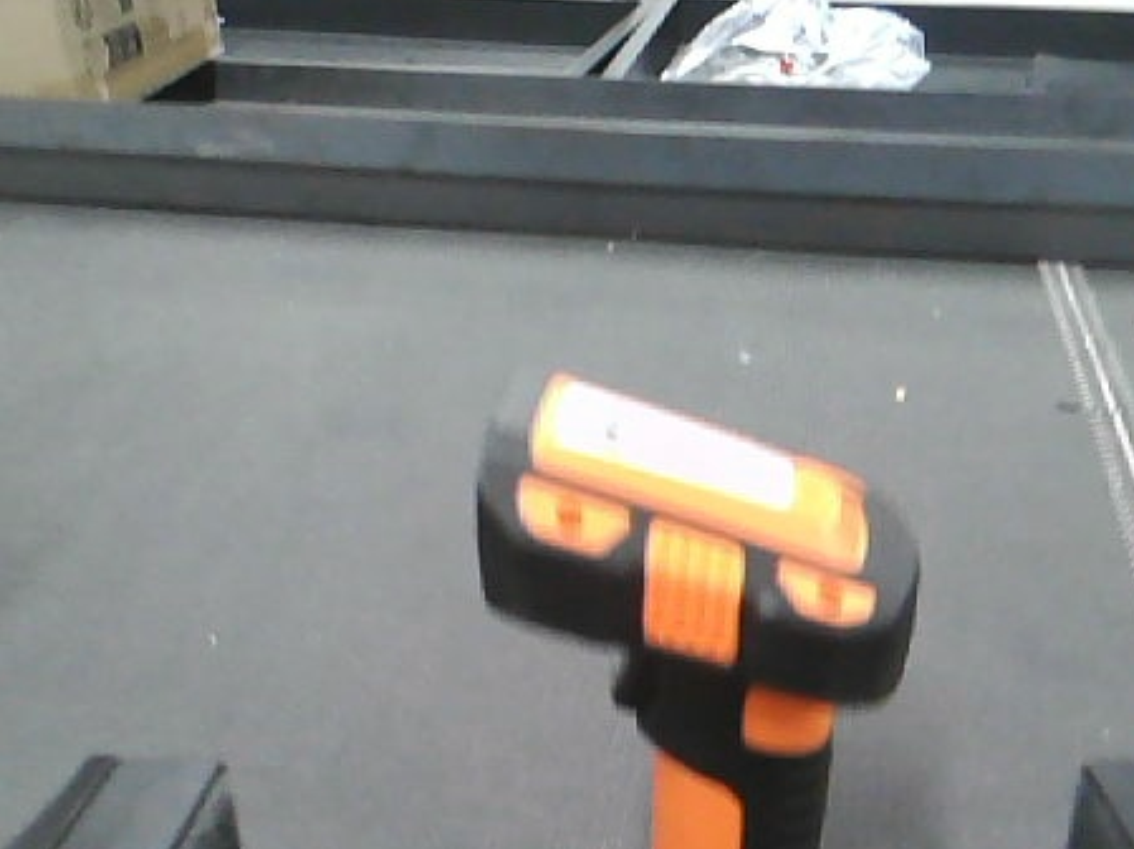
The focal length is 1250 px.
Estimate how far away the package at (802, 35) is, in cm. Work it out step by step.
True size: about 28.3 cm
Opposite edges: (702, 32), (922, 40)
Size in the image = sqrt((922 - 702)^2 + (40 - 32)^2) = 220 px
Distance = focal length * true size / size in the image = 1250 * 28.3 / 220 = 160.8 cm
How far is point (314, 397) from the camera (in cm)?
68.4
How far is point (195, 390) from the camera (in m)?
0.691
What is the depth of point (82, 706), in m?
0.472
